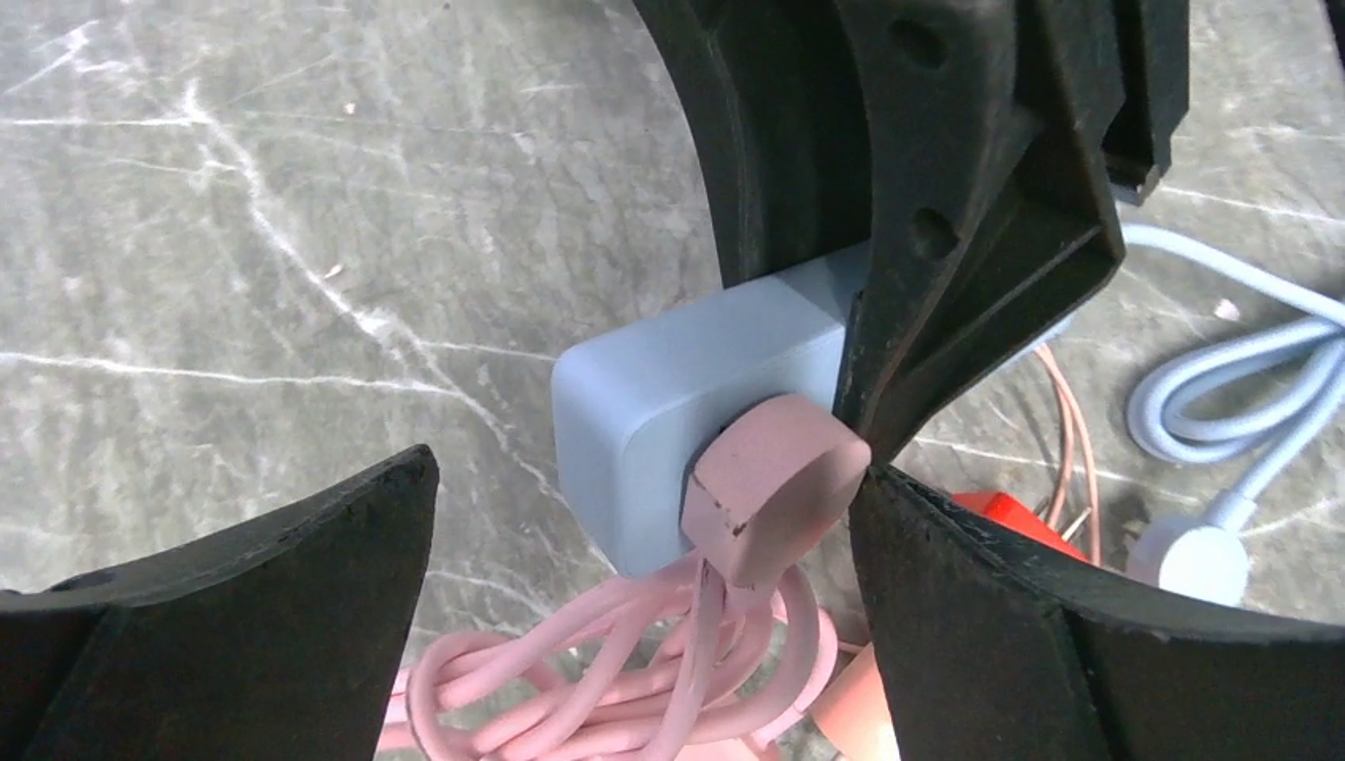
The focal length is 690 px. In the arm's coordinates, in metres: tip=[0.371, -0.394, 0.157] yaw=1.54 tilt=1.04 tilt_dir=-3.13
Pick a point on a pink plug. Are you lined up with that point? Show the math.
Pink plug: at (770, 492)
Going straight down, the gripper lands at: (642, 465)
Offset right in the image ≈ 0.025 m
Offset up in the image ≈ -0.005 m
Image right, in the arm's axes = (cos(yaw), sin(yaw)) = (cos(1.54), sin(1.54)) = (0.031, 1.000)
Image up, in the arm's axes = (-sin(yaw), cos(yaw)) = (-1.000, 0.031)
Move = offset right × image right + offset up × image up = 0.025 × (0.031, 1.000) + (-0.005) × (-1.000, 0.031) = (0.006, 0.025) m
Goal = tip + move = (0.371, -0.394) + (0.006, 0.025) = (0.377, -0.369) m
Length of the move = √(0.006² + 0.025²) = 0.026 m
Lined up (within 0.02 m)? 0.026 ≥ 0.02, so no
